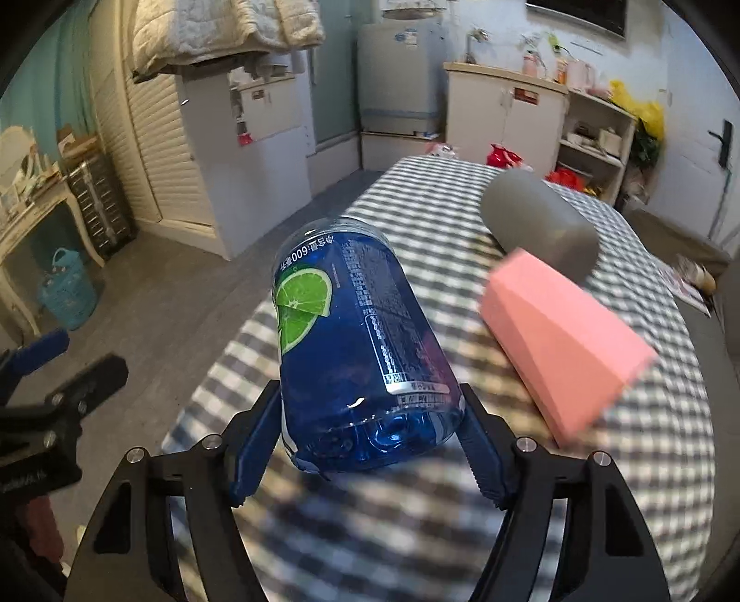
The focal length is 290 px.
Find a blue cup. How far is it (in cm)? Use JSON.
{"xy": [356, 343], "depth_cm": 8.4}
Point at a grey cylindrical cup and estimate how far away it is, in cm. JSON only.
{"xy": [537, 222], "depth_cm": 16.0}
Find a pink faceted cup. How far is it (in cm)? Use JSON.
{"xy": [559, 338], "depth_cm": 10.1}
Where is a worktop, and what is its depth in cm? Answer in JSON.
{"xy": [463, 533], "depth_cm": 8.7}
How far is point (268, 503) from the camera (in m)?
0.10
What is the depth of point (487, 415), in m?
0.09
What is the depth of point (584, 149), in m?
1.15
